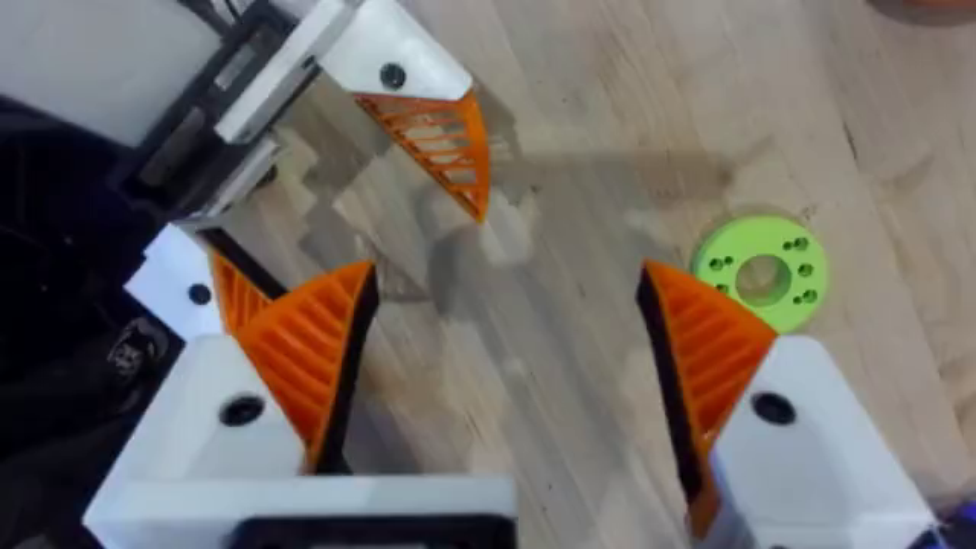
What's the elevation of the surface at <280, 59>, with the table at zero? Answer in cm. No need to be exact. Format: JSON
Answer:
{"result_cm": 20}
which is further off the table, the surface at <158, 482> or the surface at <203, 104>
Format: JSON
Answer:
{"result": "surface at <158, 482>"}
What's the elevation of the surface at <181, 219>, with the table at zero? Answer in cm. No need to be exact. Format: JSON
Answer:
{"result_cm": 18}
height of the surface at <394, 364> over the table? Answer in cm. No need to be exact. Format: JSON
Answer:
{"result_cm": 0}
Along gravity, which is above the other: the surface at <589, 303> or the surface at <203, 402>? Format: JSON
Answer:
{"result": "surface at <203, 402>"}
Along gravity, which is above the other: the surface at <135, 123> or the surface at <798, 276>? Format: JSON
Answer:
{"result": "surface at <135, 123>"}
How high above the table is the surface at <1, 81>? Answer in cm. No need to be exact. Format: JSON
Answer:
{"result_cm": 25}
